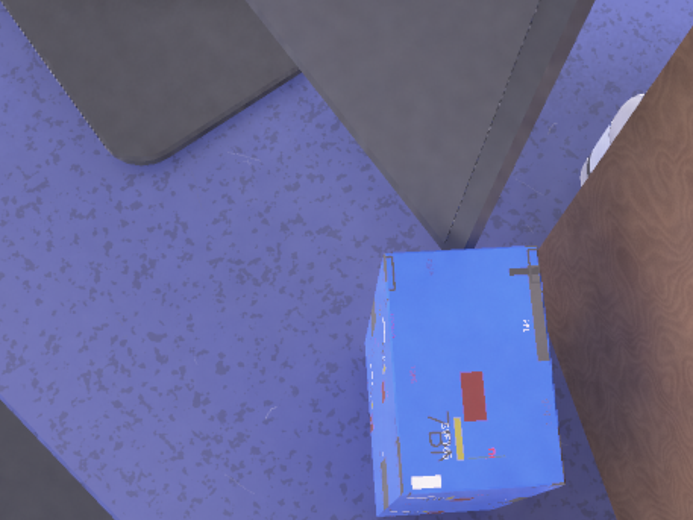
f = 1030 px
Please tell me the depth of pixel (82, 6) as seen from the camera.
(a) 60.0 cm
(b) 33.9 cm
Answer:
(a)
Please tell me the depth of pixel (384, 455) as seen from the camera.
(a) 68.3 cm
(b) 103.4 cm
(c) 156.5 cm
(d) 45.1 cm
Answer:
(d)
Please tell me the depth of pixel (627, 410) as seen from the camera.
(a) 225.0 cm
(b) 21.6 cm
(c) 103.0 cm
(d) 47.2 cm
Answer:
(d)
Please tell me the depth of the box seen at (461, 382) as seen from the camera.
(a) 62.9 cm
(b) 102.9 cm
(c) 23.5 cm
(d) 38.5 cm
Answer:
(d)
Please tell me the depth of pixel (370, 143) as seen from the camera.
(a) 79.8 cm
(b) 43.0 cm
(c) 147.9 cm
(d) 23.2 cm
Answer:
(b)
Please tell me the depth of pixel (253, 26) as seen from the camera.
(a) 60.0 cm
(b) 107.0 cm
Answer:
(a)
